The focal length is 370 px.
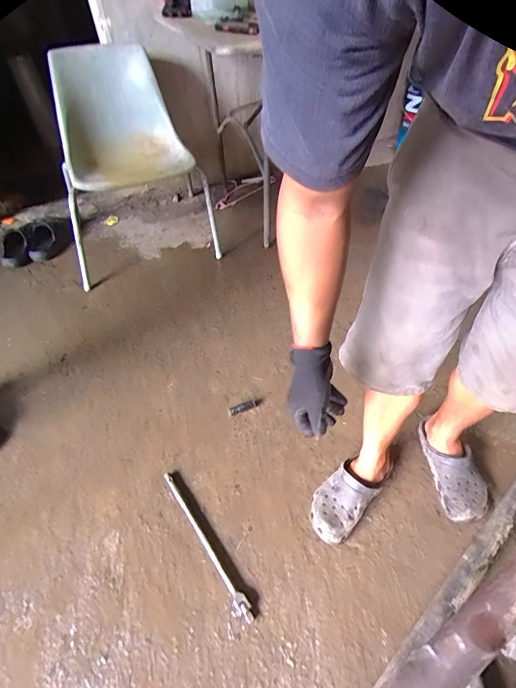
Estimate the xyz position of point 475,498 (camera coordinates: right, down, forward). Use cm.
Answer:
(49.4, 35.1, 85.0)

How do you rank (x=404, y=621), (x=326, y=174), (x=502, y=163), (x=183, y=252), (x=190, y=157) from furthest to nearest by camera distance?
(x=183, y=252) → (x=190, y=157) → (x=404, y=621) → (x=502, y=163) → (x=326, y=174)

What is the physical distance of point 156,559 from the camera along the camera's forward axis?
2.752 feet

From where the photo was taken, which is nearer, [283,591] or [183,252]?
[283,591]

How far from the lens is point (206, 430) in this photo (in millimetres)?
1061

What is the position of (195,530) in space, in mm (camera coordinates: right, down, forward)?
(-146, 437, 878)

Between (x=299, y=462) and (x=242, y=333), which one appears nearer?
(x=299, y=462)

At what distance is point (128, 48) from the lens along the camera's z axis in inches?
59.34

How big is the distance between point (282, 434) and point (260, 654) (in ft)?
1.557

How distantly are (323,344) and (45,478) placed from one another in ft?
2.827

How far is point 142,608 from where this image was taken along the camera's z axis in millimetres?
777

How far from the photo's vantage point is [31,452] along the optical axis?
1.016 m

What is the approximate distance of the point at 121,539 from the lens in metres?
0.870

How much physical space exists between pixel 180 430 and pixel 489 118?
38.06 inches

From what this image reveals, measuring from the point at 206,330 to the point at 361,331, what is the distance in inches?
30.08

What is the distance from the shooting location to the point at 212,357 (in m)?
1.241

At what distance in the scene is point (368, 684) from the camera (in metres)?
0.683

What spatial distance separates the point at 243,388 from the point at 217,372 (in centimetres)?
10.4

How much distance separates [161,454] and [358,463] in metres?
0.513

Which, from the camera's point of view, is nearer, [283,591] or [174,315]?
[283,591]

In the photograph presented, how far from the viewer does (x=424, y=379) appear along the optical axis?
64.9 centimetres

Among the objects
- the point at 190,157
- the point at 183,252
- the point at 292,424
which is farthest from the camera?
the point at 183,252

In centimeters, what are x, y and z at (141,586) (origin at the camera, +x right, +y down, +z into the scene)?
(-25.0, 52.0, 80.2)
